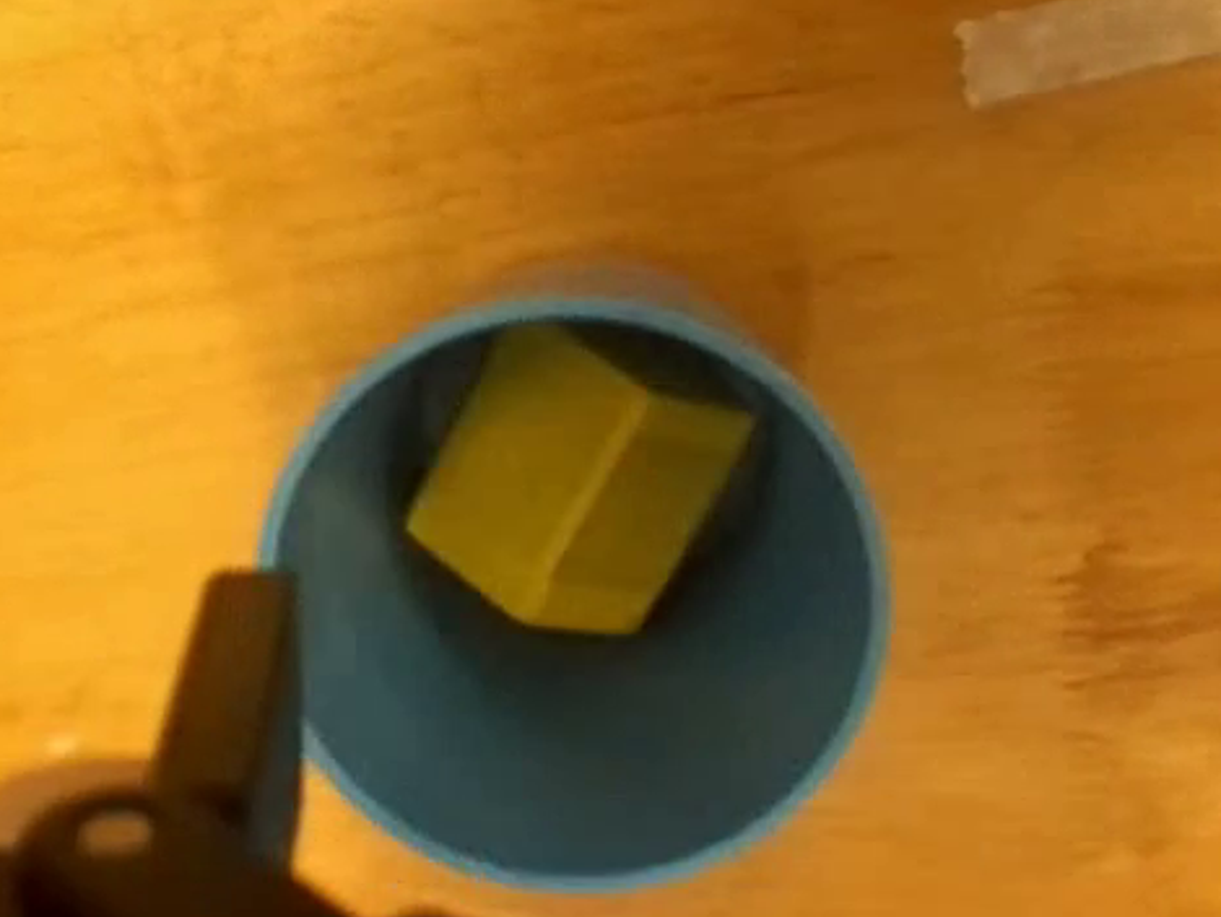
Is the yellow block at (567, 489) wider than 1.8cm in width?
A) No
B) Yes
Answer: B
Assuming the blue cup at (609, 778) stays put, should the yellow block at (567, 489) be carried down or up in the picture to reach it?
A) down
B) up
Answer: A
